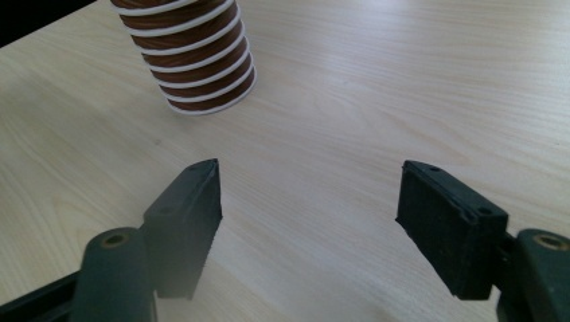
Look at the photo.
Question: Tell me the distance from the viewpoint to the spot at (18, 279).
A: 103 millimeters
B: 503 millimeters
C: 297 millimeters
D: 175 millimeters
Answer: D

Question: How far away from the viewer does the spot at (287, 59) sit?
A: 282 millimeters
B: 545 millimeters
Answer: A

Question: Of the spot at (476, 184) and the spot at (205, 30), which lies nearer to the camera?
A: the spot at (205, 30)
B: the spot at (476, 184)
Answer: B

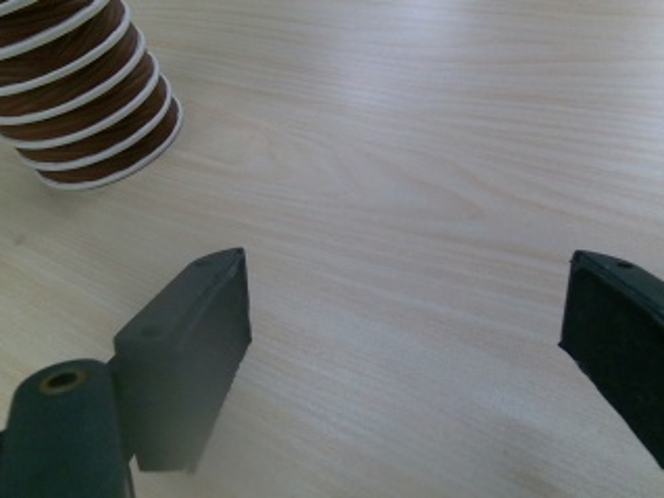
Question: Tell me the distance from the viewpoint to the spot at (427, 286).
A: 47 millimeters
B: 25 millimeters
C: 170 millimeters
D: 89 millimeters
Answer: C

Question: How far away from the viewer does the spot at (486, 461) sit?
A: 69 millimeters
B: 130 millimeters
Answer: B

Question: Of the spot at (388, 386) and the spot at (161, 232), which lies nearer to the camera?
A: the spot at (161, 232)
B: the spot at (388, 386)
Answer: B

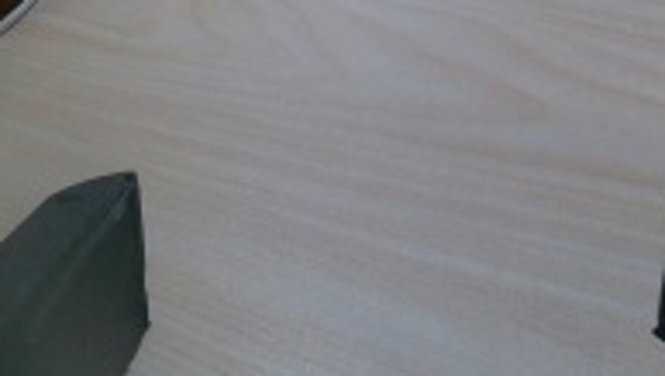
Question: Tell me the distance from the viewpoint to the spot at (446, 143).
A: 62 millimeters
B: 330 millimeters
C: 109 millimeters
D: 189 millimeters
Answer: D

Question: How far away from the viewer does the spot at (187, 50) sit?
A: 228 millimeters
B: 466 millimeters
C: 111 millimeters
Answer: A

Question: Of the spot at (425, 363) and the spot at (12, 56), which lies nearer to the camera?
A: the spot at (12, 56)
B: the spot at (425, 363)
Answer: B

